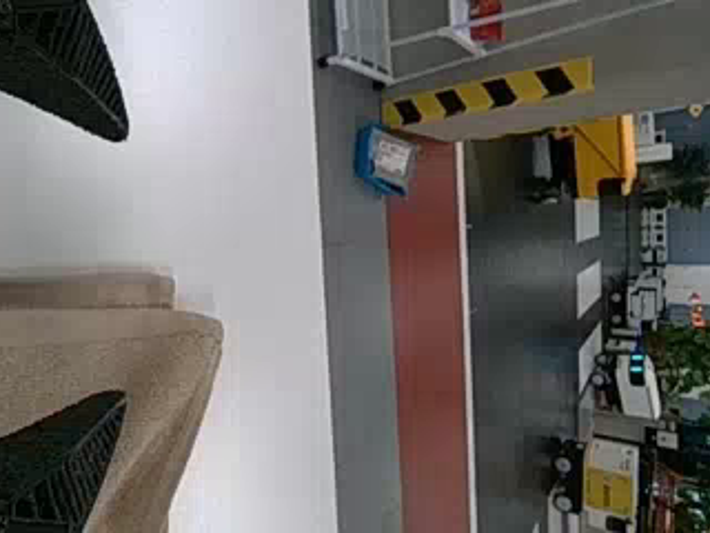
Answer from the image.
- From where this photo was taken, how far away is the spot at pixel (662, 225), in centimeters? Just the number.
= 1317.4
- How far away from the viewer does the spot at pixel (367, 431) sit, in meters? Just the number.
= 2.011
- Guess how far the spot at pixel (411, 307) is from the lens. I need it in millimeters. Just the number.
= 2374
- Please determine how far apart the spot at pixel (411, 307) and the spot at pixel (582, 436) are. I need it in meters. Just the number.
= 4.660
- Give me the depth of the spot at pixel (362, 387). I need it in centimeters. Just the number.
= 197.9
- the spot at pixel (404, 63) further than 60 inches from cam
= yes
